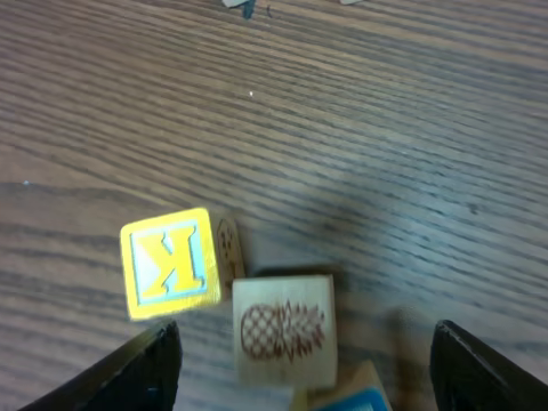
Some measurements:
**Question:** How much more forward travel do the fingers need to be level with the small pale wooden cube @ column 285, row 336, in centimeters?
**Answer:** 0.9 centimeters

